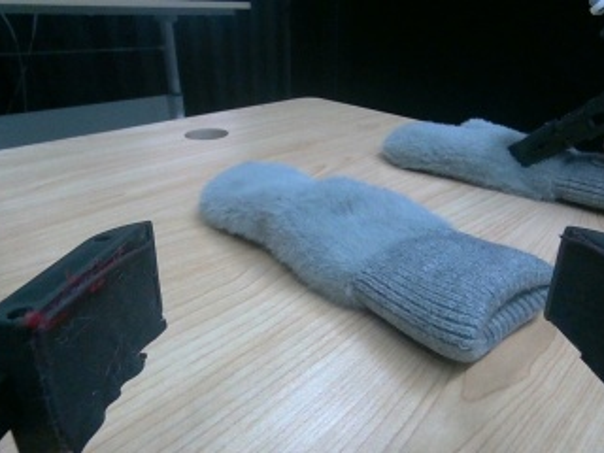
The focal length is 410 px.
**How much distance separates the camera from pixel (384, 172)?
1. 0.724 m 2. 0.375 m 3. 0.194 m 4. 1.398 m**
2

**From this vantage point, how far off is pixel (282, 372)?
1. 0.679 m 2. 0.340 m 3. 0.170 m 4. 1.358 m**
3

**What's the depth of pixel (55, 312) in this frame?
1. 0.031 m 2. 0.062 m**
2

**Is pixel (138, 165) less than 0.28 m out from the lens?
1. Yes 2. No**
2

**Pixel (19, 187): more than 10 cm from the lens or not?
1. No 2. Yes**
2

